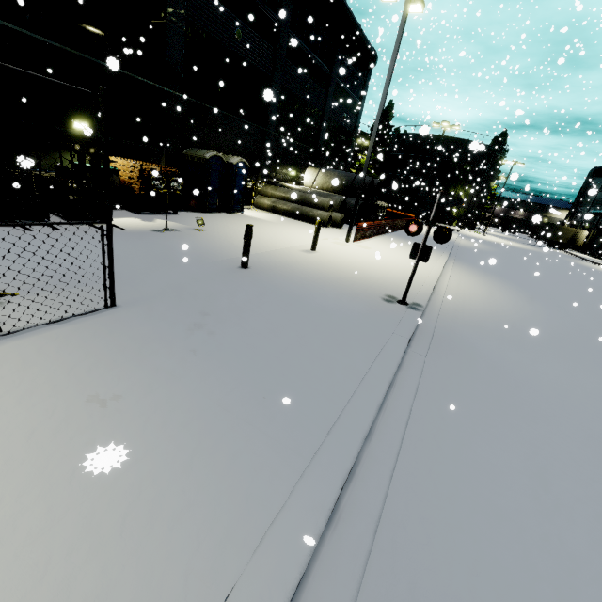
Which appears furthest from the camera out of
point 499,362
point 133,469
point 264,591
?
point 499,362

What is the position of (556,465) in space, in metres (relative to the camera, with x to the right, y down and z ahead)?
(3.39, 2.18, 3.99)

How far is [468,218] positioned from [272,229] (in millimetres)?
44983

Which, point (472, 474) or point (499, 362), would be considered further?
point (499, 362)

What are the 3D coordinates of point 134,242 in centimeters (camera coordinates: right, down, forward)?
(-492, -173, 888)

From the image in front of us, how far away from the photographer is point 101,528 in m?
2.15

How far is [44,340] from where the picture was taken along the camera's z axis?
3.85m

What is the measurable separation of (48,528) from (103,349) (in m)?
2.21

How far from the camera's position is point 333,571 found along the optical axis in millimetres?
2340

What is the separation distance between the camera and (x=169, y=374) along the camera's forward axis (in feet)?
12.3

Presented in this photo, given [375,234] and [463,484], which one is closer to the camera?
[463,484]

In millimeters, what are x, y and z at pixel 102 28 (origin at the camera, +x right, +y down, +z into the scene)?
(-9615, -13224, 14617)

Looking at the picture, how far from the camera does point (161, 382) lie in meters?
3.59

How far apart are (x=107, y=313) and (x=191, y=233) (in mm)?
7014

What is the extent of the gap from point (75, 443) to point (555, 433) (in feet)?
20.5

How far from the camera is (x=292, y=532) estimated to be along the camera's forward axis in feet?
7.63

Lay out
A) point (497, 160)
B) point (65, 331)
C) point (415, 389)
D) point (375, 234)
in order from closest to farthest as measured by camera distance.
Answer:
point (65, 331) < point (415, 389) < point (375, 234) < point (497, 160)

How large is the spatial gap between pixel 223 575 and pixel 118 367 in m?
2.58

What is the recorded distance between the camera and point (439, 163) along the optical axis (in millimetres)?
45625

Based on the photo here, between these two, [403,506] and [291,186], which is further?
[291,186]

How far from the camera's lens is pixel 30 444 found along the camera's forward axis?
2.60 metres

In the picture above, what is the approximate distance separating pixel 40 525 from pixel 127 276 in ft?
17.5

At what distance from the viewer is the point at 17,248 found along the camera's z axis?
22.2 ft
